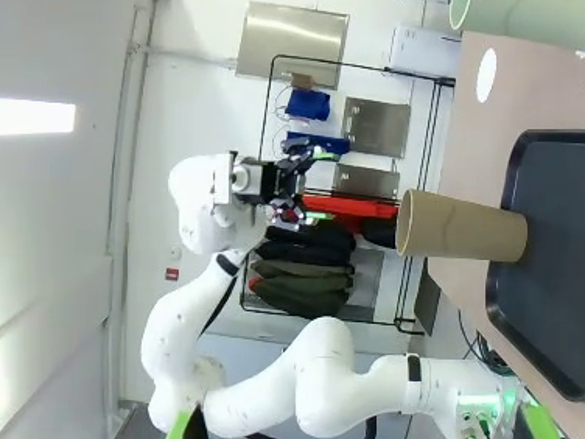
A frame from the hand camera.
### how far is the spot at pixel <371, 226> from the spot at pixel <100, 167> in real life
I'd say 2.10 meters.

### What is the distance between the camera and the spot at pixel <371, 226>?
About 4.20 meters from the camera.

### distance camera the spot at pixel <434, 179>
Roughly 4.35 meters.

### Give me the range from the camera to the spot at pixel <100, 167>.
It's 4.10 meters away.

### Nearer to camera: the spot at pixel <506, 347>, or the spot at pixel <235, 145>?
It looks like the spot at pixel <506, 347> is nearer.

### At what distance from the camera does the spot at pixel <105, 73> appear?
Looks like 3.91 meters.

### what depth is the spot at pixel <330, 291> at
About 4.15 meters from the camera.

